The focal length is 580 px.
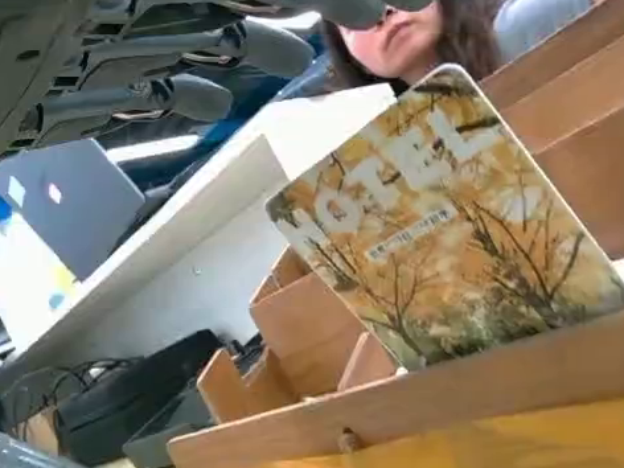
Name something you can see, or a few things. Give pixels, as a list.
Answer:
- card [447,221]

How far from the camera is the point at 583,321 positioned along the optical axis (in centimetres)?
10.3

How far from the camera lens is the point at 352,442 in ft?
0.484

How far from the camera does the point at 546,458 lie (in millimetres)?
112

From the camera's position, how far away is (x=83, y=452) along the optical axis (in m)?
0.778
